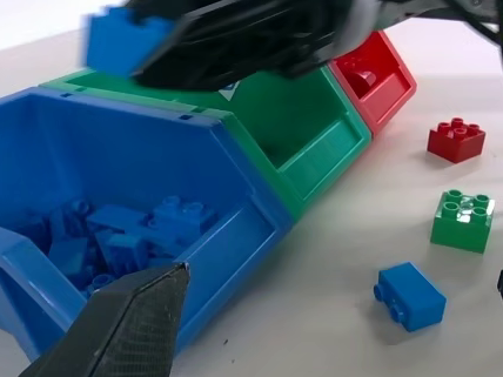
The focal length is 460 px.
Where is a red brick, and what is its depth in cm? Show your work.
Pixel: (455, 140)
Edges: (431, 130), (482, 151)
Apparent size = sqrt((482 - 431)^2 + (151 - 130)^2) = 55 px
Actual size ≈ 4.4 cm
Distance = focal length * actual size / apparent size = 460 * 4.4 / 55 = 36.8 cm
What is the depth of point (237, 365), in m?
0.213
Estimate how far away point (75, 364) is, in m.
0.062
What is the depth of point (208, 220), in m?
0.246
